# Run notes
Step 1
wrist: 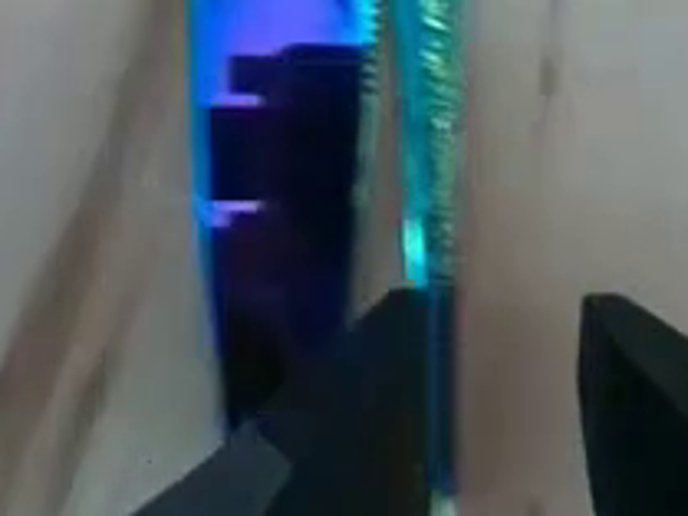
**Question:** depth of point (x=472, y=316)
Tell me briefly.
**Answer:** The depth is 11.9 centimeters.

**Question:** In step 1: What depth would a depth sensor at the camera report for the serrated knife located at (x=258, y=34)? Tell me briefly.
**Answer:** About 11.0 centimeters from the camera.

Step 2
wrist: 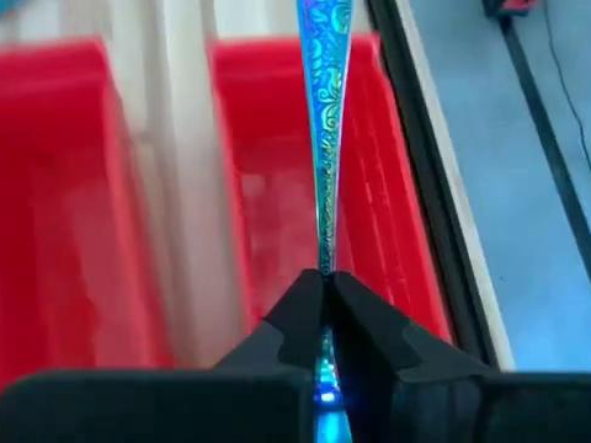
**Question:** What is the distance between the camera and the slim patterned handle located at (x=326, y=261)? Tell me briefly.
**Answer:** Roughly 10.3 centimeters.

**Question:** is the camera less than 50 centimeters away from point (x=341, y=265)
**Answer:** Yes.

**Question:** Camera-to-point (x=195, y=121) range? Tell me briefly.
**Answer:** About 32.1 centimeters from the camera.

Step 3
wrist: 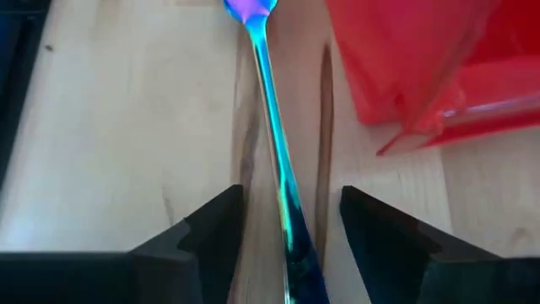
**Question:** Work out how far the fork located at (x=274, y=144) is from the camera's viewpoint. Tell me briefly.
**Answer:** 10.7 centimeters or so.

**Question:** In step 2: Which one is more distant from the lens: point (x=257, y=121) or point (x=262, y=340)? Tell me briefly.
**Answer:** Farther: point (x=257, y=121)

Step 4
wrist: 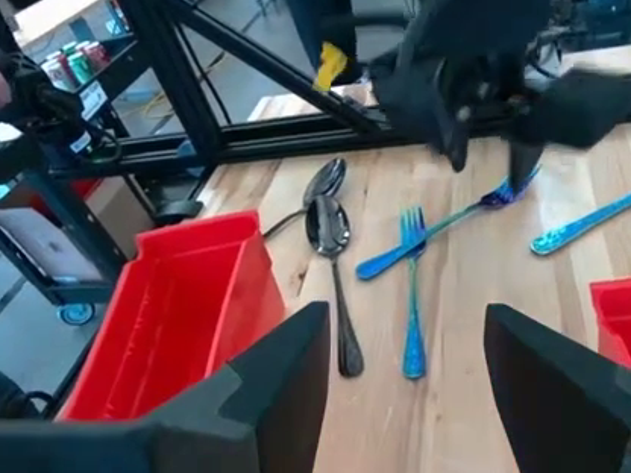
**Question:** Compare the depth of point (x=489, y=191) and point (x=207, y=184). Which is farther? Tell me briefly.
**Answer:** Point (x=207, y=184), it's more distant.

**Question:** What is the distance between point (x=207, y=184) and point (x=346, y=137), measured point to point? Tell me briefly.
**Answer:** It's about 19.1 centimeters.

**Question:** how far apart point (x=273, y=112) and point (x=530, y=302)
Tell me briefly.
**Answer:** About 50.2 centimeters, straight-line.

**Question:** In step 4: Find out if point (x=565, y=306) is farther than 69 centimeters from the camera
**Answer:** No.

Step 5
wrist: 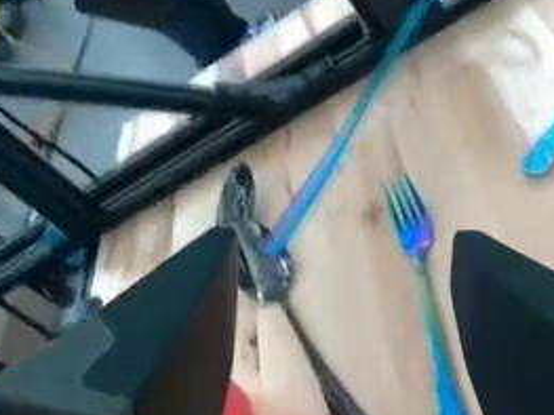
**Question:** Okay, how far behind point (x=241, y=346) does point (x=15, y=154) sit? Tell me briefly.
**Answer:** Just about 14.4 centimeters.

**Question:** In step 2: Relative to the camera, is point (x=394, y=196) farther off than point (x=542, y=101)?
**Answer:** No.

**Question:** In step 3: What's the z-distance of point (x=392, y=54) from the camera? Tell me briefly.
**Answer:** The camera is 11.6 centimeters from point (x=392, y=54).

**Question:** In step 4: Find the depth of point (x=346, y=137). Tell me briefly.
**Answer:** It's 60.2 centimeters away.

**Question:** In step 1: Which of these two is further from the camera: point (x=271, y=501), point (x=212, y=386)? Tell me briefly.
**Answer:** point (x=212, y=386)

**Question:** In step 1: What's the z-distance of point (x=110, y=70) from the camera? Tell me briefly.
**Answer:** The camera is 11.6 centimeters from point (x=110, y=70).

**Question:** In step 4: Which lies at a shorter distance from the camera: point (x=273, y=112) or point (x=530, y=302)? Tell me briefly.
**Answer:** It looks like point (x=530, y=302) is nearer.

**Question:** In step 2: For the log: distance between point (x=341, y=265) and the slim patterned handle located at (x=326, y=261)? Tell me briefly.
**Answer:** It comes to 19.4 centimeters.

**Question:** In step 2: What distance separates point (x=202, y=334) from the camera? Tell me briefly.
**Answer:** 27.9 centimeters, roughly.

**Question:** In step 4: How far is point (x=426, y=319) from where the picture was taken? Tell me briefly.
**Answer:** Around 38.8 centimeters.

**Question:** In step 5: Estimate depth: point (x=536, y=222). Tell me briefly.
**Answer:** Roughly 38.8 centimeters from the viewpoint.

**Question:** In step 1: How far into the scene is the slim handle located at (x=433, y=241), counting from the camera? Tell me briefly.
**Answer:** The depth is 11.6 centimeters.

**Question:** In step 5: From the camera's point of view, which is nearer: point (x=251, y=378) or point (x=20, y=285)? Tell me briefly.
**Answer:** Pretty sure it's point (x=251, y=378).

